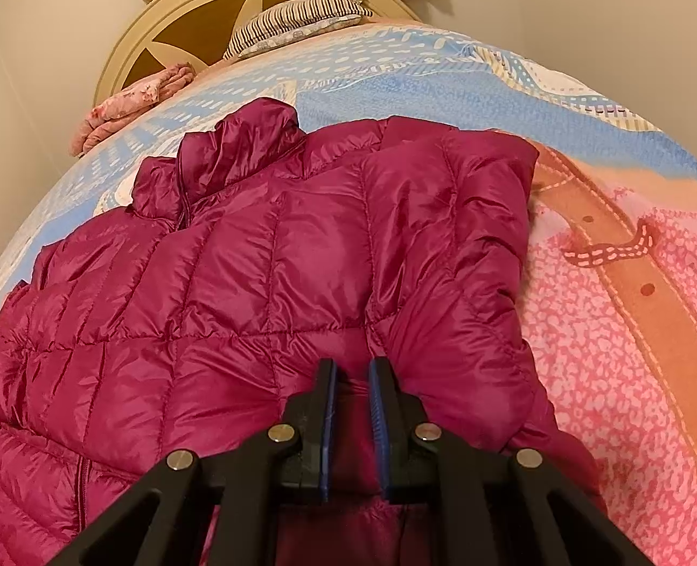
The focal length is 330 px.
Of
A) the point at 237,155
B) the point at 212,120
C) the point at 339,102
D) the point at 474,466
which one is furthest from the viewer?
the point at 212,120

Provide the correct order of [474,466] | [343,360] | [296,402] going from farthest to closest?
1. [343,360]
2. [296,402]
3. [474,466]

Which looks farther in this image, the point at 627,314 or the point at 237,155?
the point at 237,155

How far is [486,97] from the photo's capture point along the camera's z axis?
0.27 meters

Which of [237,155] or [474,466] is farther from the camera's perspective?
[237,155]

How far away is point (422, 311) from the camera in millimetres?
107

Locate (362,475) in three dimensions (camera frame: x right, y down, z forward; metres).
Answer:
(0.004, 0.059, 0.090)

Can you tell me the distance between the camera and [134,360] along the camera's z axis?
5.03 inches

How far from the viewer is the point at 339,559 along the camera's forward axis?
0.245ft

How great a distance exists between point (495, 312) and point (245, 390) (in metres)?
0.09

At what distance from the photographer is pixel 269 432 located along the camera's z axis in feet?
0.25

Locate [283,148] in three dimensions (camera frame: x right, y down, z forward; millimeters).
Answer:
(-50, -103, 237)

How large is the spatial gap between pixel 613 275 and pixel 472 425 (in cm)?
9.7

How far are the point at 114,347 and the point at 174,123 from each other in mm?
591

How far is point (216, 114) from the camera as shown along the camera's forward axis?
1.547ft

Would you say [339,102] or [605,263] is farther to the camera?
[339,102]

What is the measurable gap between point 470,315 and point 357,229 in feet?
0.22

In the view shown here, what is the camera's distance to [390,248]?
13.1 centimetres

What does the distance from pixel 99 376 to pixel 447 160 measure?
200 millimetres

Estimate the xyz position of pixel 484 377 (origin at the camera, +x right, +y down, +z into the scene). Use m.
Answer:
(0.039, 0.027, 0.088)

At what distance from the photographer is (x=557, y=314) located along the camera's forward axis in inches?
4.47

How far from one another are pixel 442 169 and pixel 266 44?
126.4 centimetres

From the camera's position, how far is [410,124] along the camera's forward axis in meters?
0.19
